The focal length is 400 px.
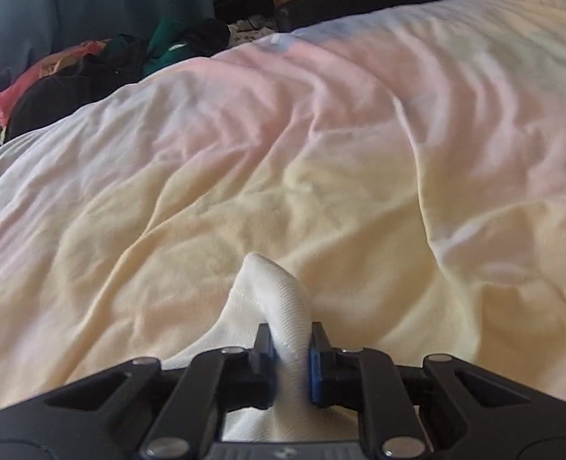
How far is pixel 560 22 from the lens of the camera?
456 mm

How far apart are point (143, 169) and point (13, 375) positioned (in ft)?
0.62

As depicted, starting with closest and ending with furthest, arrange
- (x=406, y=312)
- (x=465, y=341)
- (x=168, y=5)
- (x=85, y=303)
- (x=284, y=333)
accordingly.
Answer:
(x=284, y=333)
(x=465, y=341)
(x=406, y=312)
(x=85, y=303)
(x=168, y=5)

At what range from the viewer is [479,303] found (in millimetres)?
162

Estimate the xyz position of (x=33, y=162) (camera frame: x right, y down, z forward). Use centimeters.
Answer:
(-26.1, -7.2, 36.2)

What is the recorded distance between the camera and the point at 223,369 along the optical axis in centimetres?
8.9

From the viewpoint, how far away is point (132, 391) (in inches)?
2.88

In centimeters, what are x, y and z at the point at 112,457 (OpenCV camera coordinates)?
(-2.6, 3.5, 5.1)

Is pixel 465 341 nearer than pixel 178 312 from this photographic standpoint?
Yes

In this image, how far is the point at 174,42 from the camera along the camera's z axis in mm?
977

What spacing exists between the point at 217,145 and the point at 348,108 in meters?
0.11

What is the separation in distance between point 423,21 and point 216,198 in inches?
16.41

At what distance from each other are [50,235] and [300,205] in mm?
184

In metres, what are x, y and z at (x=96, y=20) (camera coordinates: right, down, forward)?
(-0.656, -0.737, 1.176)

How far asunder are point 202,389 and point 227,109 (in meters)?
0.31

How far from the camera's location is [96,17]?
117.2 centimetres

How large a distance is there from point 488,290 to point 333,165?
0.439 feet

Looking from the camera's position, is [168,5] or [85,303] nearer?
[85,303]

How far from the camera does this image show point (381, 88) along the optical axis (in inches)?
12.99

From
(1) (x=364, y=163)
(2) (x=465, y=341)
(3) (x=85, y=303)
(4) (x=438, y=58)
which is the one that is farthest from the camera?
(4) (x=438, y=58)

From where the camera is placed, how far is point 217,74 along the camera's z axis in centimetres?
41.9

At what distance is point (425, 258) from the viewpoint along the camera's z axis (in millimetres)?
197
